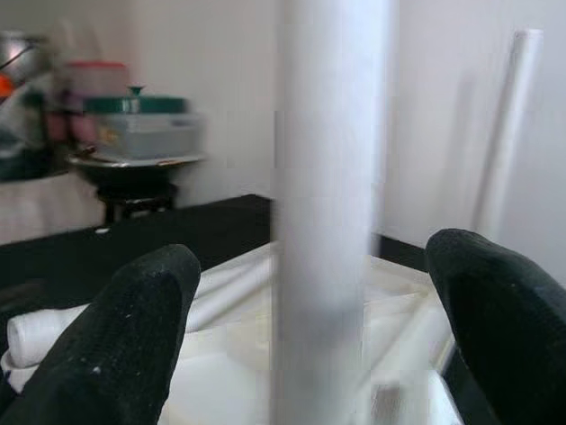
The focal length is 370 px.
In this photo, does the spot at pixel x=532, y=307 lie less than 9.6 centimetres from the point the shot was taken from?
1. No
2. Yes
2.

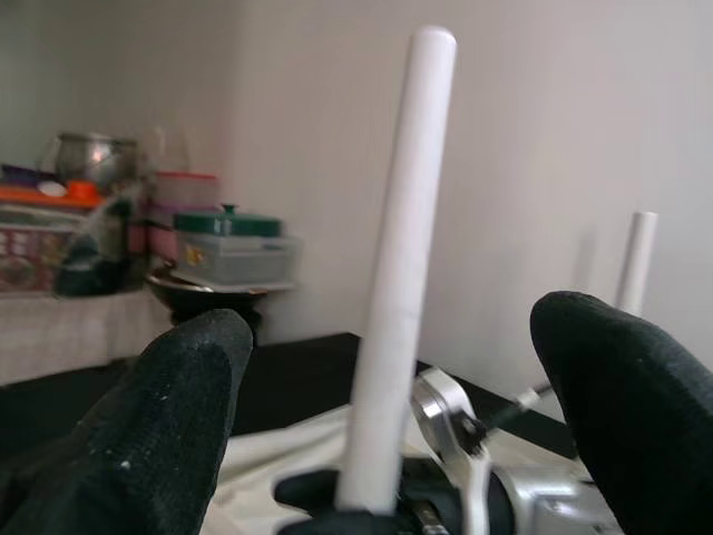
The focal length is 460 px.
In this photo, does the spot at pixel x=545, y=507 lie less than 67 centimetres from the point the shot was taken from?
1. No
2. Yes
2.

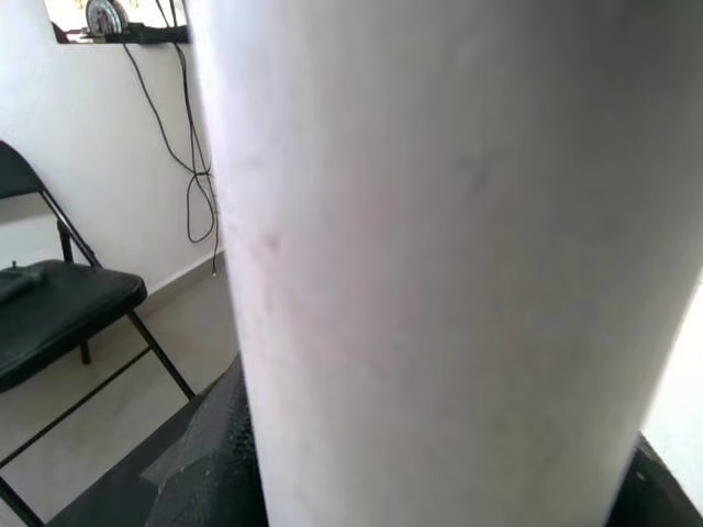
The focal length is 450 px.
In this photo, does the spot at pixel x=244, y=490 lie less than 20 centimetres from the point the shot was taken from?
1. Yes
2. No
1.

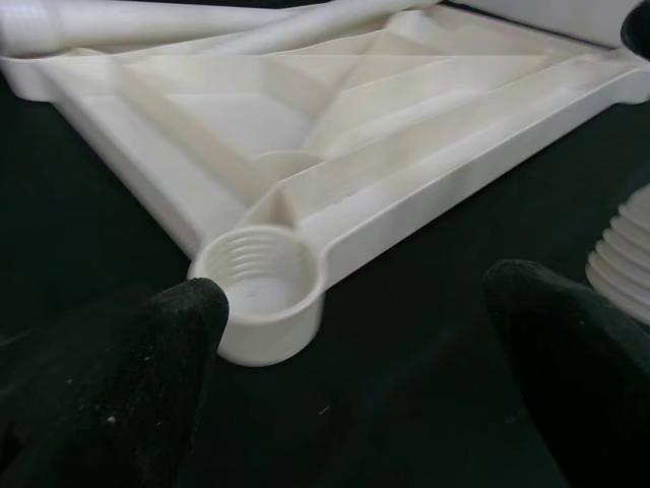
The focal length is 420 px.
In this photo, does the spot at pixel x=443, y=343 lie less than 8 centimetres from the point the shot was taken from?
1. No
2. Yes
1.

